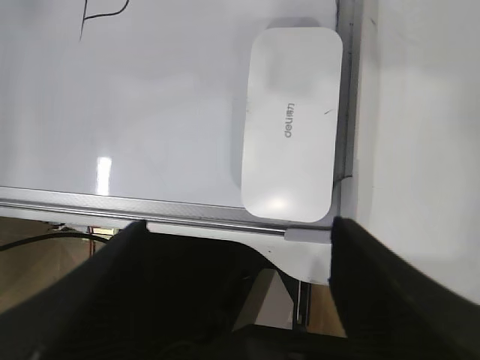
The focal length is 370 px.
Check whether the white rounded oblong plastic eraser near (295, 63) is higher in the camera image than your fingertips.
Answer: yes
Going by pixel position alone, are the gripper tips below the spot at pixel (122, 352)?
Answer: no
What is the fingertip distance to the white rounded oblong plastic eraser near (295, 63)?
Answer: roughly 16 cm
